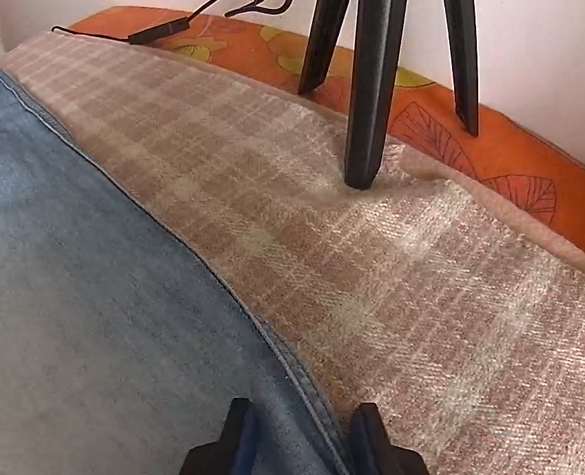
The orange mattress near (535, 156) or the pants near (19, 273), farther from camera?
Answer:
The orange mattress.
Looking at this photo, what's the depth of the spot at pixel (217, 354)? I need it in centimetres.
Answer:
12.5 centimetres.
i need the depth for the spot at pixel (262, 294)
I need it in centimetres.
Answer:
13.9 centimetres.
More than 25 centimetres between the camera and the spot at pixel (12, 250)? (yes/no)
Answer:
No.
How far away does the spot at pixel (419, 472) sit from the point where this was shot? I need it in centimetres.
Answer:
7.7 centimetres.
